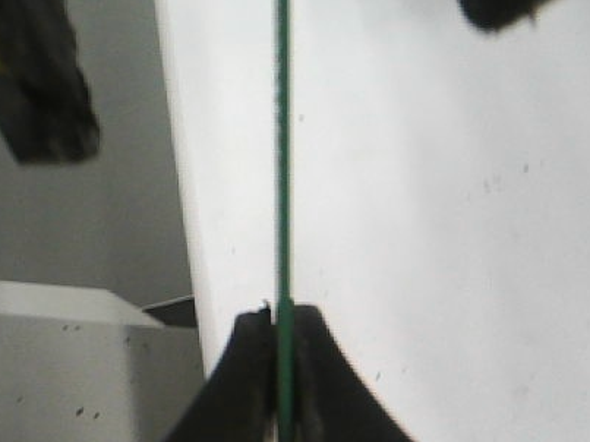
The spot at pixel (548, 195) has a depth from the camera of 28 cm.
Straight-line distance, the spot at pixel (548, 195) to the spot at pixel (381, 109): 8 cm.
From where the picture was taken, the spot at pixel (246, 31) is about 34 cm away.
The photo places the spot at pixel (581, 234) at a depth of 28 cm.
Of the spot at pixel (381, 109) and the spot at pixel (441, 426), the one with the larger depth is the spot at pixel (381, 109).
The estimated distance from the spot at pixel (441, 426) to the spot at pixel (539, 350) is 4 cm.
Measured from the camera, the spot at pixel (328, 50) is 33 cm away.
